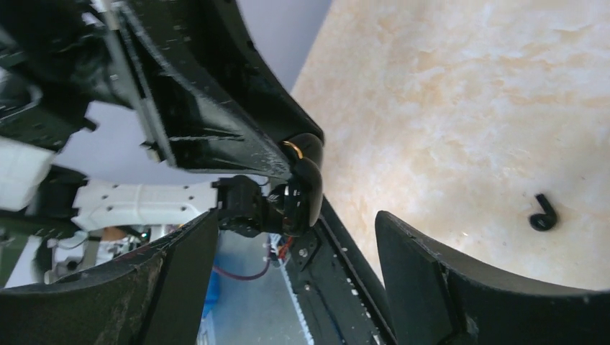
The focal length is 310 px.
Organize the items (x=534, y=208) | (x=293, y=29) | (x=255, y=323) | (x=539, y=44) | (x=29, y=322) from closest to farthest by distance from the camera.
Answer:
(x=29, y=322) < (x=534, y=208) < (x=539, y=44) < (x=255, y=323) < (x=293, y=29)

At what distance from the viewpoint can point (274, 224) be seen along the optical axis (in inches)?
20.90

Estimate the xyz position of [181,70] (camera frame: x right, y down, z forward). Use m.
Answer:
(-0.065, -0.055, 0.163)

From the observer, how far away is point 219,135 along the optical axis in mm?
186

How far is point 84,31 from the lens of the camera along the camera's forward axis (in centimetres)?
20.8

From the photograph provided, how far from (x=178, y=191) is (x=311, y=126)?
1.109ft

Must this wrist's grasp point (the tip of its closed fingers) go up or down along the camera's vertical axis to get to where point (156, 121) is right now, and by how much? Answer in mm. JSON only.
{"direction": "up", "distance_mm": 52}

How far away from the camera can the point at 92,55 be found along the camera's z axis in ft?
0.699

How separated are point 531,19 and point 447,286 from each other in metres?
0.325

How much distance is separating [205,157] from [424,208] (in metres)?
0.248

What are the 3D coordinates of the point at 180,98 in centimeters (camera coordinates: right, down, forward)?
(-7.5, -4.6, 18.6)

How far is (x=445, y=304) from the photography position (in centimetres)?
7.8

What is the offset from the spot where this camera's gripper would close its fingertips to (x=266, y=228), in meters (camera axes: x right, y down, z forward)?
(-0.061, 0.071, 0.375)

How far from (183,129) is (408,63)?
12.90 inches

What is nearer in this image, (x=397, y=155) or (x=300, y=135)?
(x=300, y=135)

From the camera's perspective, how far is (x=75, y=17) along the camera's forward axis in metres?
0.202

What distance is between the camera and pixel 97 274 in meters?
0.075

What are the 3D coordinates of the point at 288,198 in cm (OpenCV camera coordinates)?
(-0.9, 1.3, 16.8)

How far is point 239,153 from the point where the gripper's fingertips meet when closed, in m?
0.064

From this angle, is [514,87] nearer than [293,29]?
Yes

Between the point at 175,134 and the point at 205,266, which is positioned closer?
the point at 205,266

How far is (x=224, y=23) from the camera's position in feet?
0.626

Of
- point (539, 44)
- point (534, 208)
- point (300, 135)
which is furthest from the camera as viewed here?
point (539, 44)

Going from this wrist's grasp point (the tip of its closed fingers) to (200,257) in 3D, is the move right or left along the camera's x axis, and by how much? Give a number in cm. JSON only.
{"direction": "left", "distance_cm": 3.7}

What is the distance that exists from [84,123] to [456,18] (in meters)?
0.401

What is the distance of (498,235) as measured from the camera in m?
0.275

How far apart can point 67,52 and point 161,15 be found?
102 millimetres
